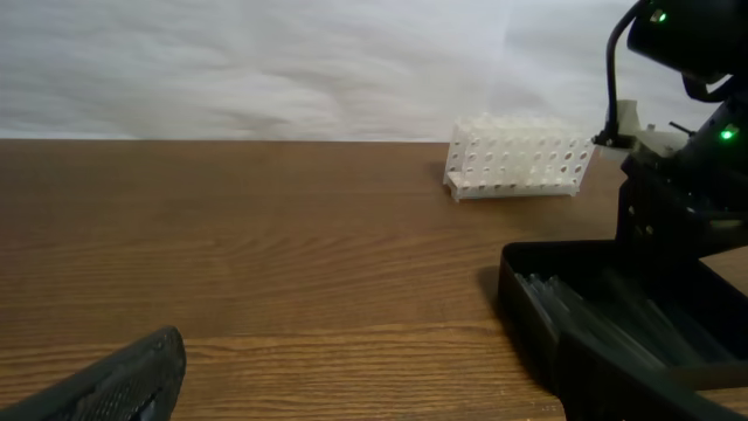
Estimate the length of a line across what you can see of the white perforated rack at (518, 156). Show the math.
Actual size ~ 17.8 cm
Edges: (448, 159), (592, 151)
Apparent size = sqrt((592 - 448)**2 + (159 - 151)**2) = 144 px
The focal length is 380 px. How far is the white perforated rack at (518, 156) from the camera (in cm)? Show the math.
Depth = focal length * actual size / apparent size = 380 * 17.8 / 144 = 47.0 cm
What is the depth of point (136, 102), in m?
0.557
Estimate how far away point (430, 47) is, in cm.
56.0
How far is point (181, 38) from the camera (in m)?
0.518
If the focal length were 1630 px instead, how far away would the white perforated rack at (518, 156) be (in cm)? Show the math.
Depth = focal length * actual size / apparent size = 1630 * 17.8 / 144 = 201.5 cm
